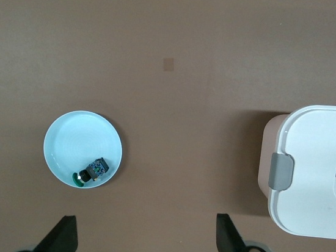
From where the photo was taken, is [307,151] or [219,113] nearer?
[307,151]

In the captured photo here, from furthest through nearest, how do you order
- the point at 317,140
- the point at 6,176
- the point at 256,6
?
the point at 6,176
the point at 256,6
the point at 317,140

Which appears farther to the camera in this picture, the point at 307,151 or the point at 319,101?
the point at 319,101

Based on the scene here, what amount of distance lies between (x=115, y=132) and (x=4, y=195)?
0.331 metres

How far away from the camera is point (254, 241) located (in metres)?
0.585

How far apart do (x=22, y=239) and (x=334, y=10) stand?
0.921 metres

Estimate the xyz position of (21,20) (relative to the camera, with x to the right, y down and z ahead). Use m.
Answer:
(-0.336, -0.242, 0.534)

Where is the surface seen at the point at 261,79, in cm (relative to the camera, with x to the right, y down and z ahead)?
(21.2, -10.6, 54.4)

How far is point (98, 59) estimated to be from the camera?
0.542 metres

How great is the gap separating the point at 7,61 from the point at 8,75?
3.2cm

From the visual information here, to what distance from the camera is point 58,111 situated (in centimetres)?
55.6

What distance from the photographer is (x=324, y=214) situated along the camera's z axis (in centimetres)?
41.4

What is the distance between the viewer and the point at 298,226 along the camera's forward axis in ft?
1.371

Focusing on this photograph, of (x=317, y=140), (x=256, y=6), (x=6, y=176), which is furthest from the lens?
(x=6, y=176)

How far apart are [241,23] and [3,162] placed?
65.4 cm

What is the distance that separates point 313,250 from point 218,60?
52.3 centimetres

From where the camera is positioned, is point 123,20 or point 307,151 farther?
point 123,20

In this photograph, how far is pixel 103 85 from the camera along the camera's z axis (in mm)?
548

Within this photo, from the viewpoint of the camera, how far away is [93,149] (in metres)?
0.561

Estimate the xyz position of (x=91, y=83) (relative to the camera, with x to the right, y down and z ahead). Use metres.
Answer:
(-0.177, -0.099, 0.548)

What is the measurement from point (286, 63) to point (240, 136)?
19.3cm

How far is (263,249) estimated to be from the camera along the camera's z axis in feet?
0.348

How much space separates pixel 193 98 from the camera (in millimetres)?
550
